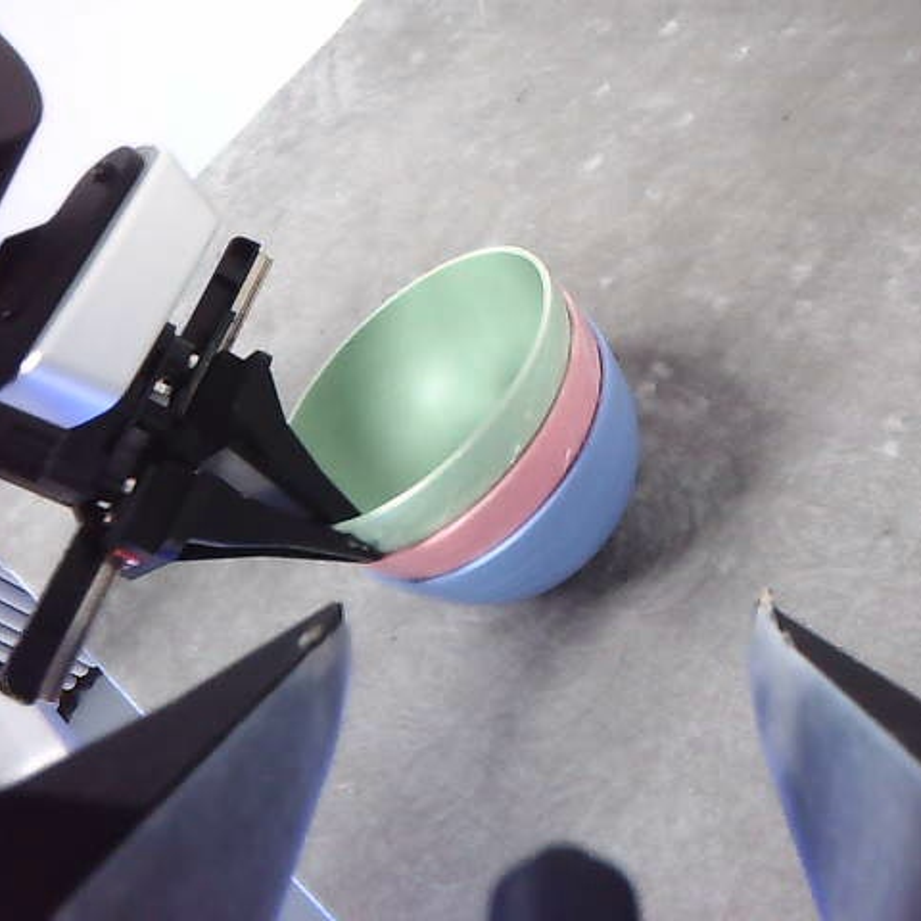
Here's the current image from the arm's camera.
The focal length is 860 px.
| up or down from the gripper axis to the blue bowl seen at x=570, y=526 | Down. |
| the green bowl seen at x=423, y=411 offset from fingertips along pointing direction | 271 millimeters. |
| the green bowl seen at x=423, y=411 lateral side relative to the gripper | Left. |
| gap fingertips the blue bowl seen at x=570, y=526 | 181 millimeters. |
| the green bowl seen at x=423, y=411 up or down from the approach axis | Down. |
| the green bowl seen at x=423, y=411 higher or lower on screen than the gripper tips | Higher. |
